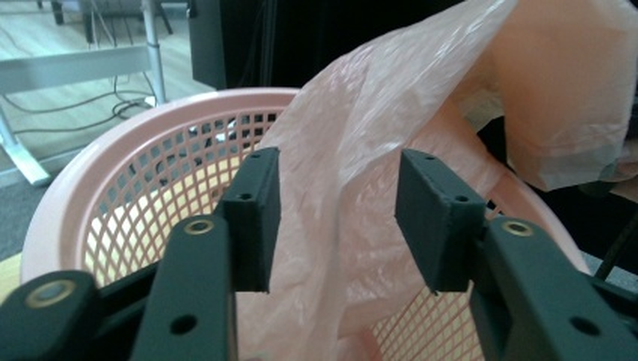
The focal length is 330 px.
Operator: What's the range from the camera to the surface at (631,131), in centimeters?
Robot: about 24.3 cm
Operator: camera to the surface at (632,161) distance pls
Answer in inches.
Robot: about 10.4 in
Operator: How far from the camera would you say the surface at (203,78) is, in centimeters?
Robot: about 201.1 cm
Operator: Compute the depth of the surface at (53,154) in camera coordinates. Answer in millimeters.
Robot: about 1507 mm
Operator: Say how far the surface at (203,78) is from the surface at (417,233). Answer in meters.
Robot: about 2.152 m
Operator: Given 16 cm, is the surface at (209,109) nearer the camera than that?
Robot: no
